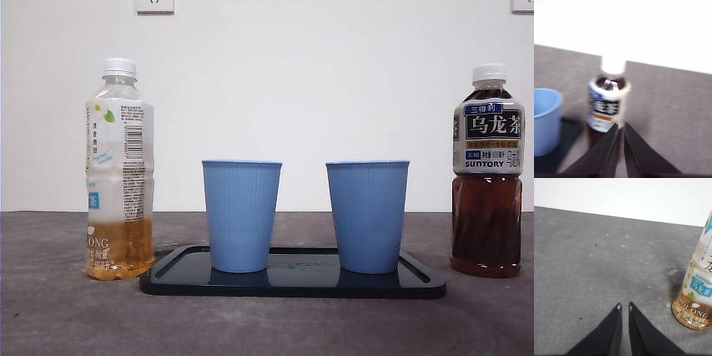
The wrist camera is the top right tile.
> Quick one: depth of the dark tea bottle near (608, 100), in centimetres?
22.4 centimetres
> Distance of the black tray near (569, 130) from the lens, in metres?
0.375 metres
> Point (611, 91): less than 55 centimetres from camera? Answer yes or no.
yes
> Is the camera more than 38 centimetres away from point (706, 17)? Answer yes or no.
yes
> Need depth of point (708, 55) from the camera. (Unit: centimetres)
67.2 centimetres
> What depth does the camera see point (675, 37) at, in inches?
25.9 inches
